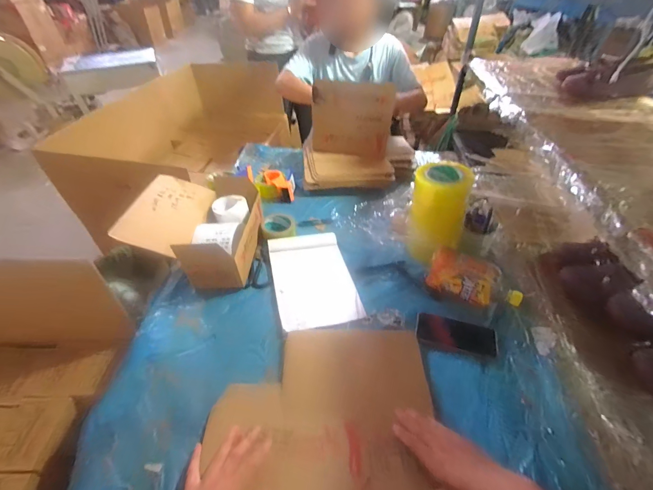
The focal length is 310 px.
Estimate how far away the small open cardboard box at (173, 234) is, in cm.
78.1
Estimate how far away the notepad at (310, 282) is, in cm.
76.7
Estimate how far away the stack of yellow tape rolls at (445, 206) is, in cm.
76.0
